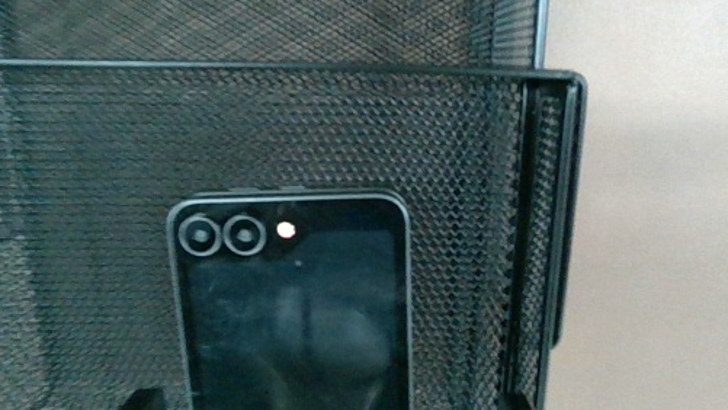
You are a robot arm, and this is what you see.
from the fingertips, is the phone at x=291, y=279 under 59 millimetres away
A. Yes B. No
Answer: A
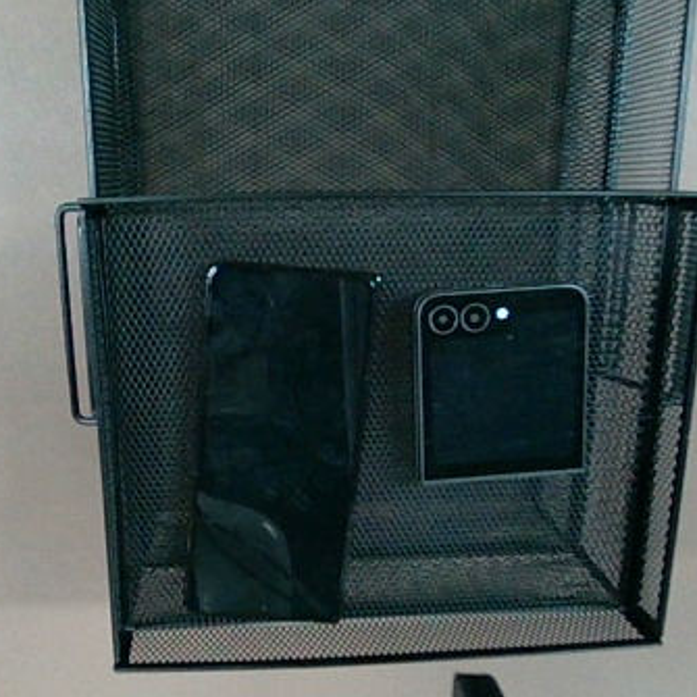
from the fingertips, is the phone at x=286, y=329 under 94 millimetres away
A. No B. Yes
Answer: A
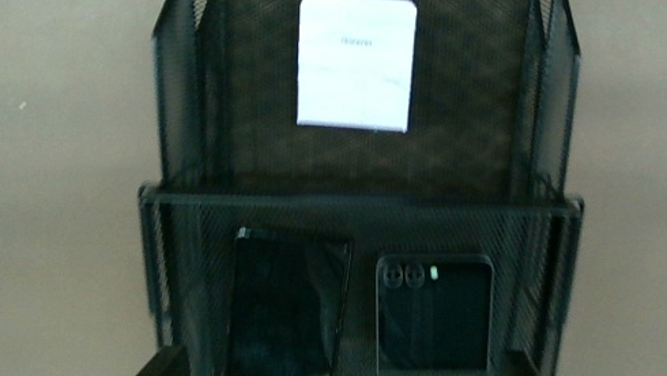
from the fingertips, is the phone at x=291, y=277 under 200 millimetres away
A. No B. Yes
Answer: B
